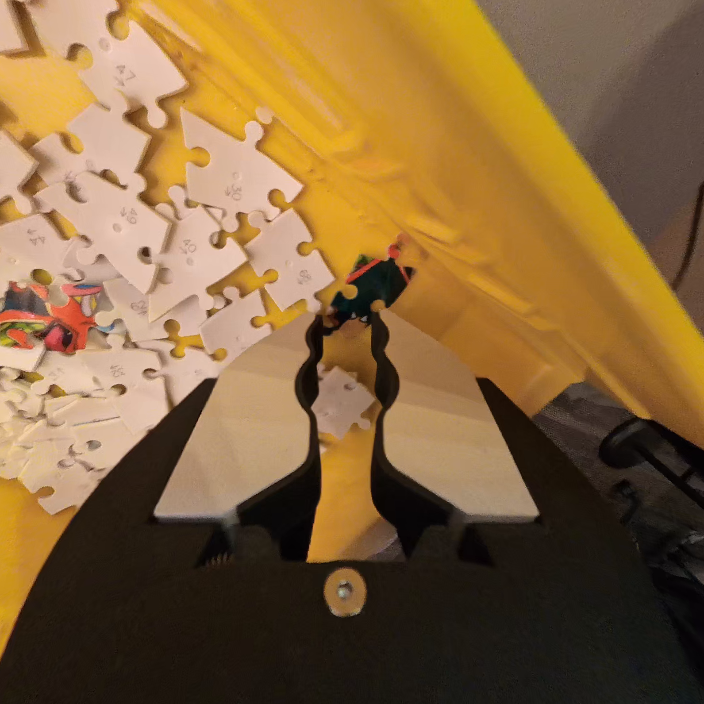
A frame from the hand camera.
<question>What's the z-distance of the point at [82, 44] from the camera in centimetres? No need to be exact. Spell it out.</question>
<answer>Nine centimetres.</answer>
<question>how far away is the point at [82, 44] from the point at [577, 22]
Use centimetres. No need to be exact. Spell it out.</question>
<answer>Fifteen centimetres.</answer>
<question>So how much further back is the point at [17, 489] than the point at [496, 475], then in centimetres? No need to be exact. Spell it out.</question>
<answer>Nine centimetres.</answer>
